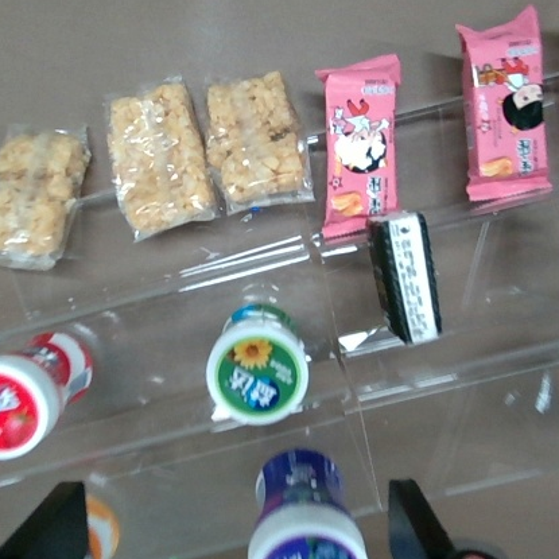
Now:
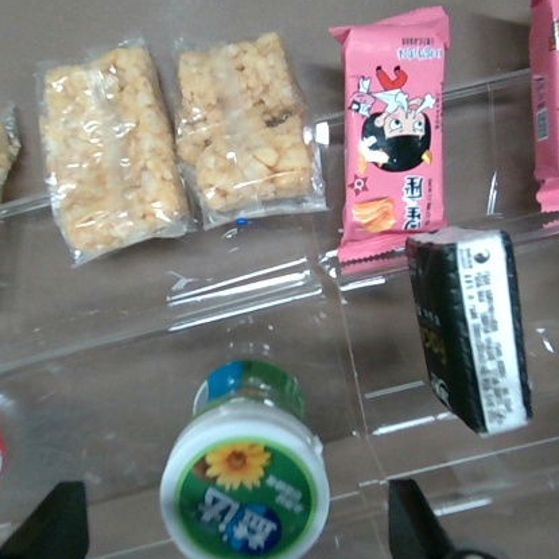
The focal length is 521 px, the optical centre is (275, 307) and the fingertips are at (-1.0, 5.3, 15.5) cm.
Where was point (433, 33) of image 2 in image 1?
[387, 75]
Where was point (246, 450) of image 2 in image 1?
[258, 344]
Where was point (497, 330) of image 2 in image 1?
[416, 276]
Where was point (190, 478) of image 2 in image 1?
[224, 362]
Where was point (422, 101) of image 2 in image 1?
[379, 123]
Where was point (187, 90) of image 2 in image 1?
[214, 115]
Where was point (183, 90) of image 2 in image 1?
[211, 115]
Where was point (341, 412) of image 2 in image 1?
[323, 341]
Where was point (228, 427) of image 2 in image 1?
[246, 331]
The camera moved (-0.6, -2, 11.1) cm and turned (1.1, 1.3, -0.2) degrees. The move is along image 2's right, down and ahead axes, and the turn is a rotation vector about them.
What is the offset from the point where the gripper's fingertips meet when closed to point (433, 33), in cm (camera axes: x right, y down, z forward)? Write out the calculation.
In image 1: (387, 75)
Lens distortion: small
Corrected for the turn = (387, 75) rotated by (-1.1, -1.3, 0.2) degrees = (375, 88)
Parallax in x = 375 − 433 = -58 px
Pixels from centre = 375 − 275 = 100 px
Depth = (focal length × move right − pixels from centre × move ahead) / parallax = (521 × (-0.6) − 100 × 11.1) / (-58) = (-312.6 − 1110) / (-58) = -1422.6 / (-58) = 24.5 cm
Right of the camera ≈ 7.5 cm
Down from the camera ≈ -13.1 cm
From the fingertips = (right, down, depth) − fingertips = (7.5, -13.1, 24.5) − (-1.0, 5.3, 15.5) = (8.5, -18.4, 9.0) cm
Would closing now pinch that exact spot? no
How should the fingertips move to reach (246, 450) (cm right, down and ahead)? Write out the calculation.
In image 1: (258, 344)
Lens distortion: small
Corrected for the turn = (258, 344) rotated by (-1.1, -1.3, 0.2) degrees = (246, 354)
Parallax in y = 354 − 450 = -96 px
Pixels from centre = 354 − 307 = 47 px
Depth = (focal length × move down − pixels from centre × move ahead) / parallax = (521 × (-2) − 47 × 11.1) / (-96) = (-1042 − 521.7) / (-96) = -1563.7 / (-96) = 16.3 cm
Right of the camera = (x − centre x) × depth / focal length = (246 − 275) × 16.3 / 521 = -0.9 cm
Down from the camera = (y − centre y) × depth / focal length = (450 − 307) × 16.3 / 521 = 4.5 cm
From the fingertips = (right, down, depth) − fingertips = (-0.9, 4.5, 16.3) − (-1.0, 5.3, 15.5) = (0.1, -0.8, 0.8) cm
Would closing now pinch that exact spot? maybe
